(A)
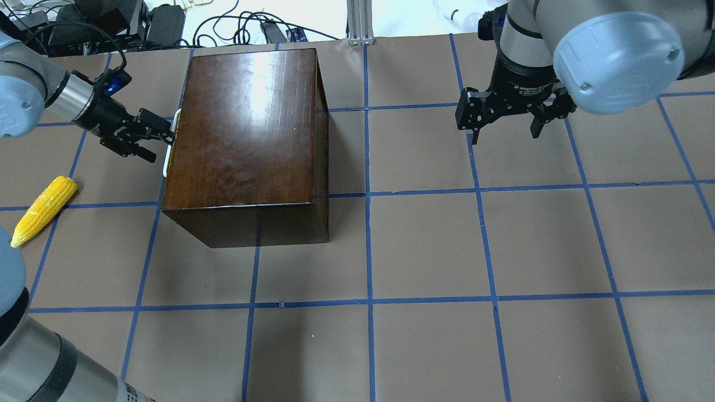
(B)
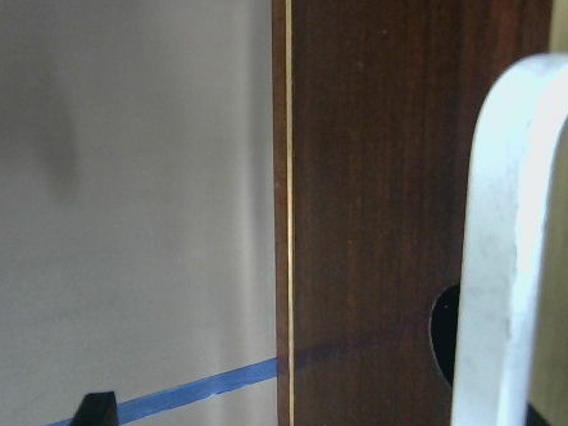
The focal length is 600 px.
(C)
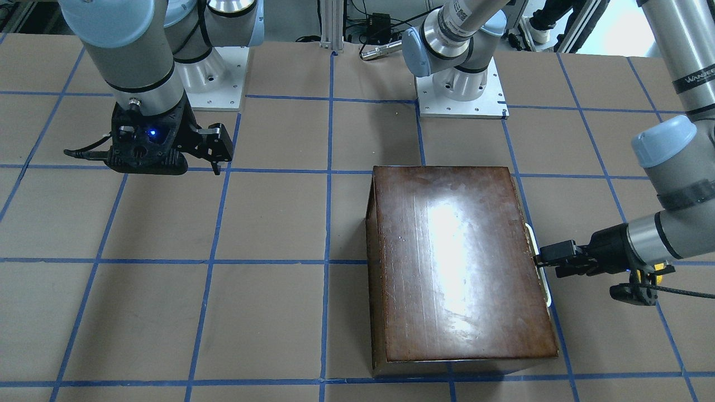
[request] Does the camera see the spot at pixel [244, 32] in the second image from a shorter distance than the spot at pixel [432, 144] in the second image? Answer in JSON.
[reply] {"value": false}
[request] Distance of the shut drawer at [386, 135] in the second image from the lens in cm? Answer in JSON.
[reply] {"value_cm": 20}
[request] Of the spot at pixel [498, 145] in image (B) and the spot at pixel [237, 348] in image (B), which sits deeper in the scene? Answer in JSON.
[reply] {"value": "spot at pixel [237, 348] in image (B)"}
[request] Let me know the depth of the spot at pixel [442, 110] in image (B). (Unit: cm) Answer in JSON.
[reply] {"value_cm": 17}
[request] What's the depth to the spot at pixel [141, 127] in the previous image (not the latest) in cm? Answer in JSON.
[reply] {"value_cm": 23}
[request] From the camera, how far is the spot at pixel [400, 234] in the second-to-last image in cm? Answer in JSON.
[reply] {"value_cm": 20}
